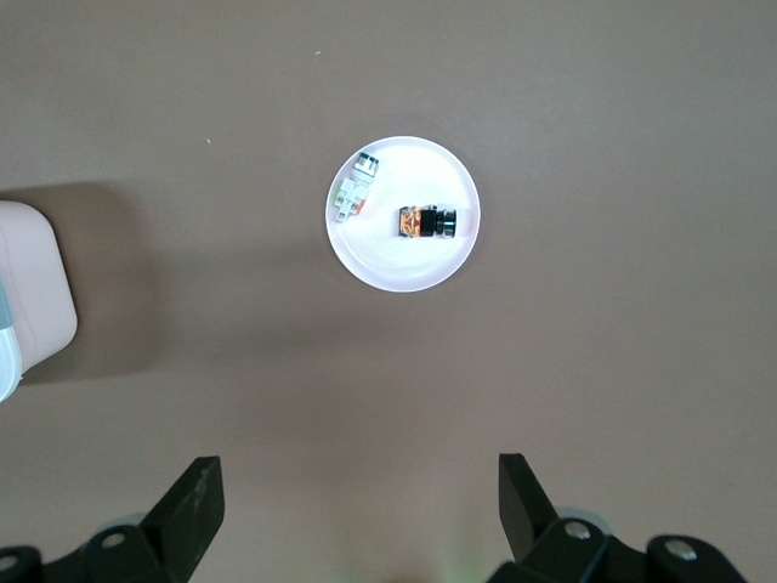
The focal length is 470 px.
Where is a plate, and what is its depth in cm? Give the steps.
Location: (419, 175)
Opposite edges: (403, 136), (403, 292)
Size in the image = 292 - 136 = 156 px
Actual size ≈ 18.5 cm
Depth = focal length × actual size / size in the image = 470 × 18.5 / 156 = 55.7 cm
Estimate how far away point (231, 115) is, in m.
0.559
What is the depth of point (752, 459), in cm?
63.1
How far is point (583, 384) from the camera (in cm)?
61.6
